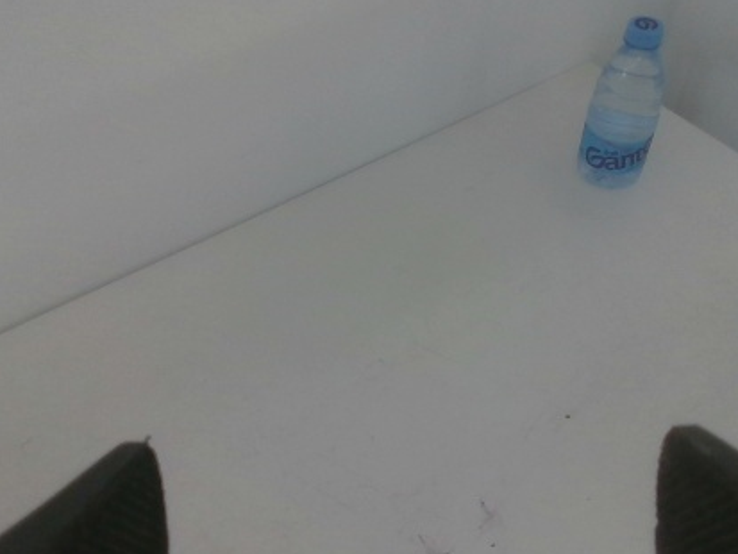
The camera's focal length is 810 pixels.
Prompt: Is it the case that the point at (583, 503) is closer to the camera than the point at (263, 50)? Return a boolean.
Response: true

Prompt: If I'm looking through this camera, how far away is the point at (538, 456)? Use millimeters.
Response: 594

Prompt: If I drew a straight line from the point at (583, 503) to the point at (733, 394), how long would it be? Use millimeters.
Response: 157

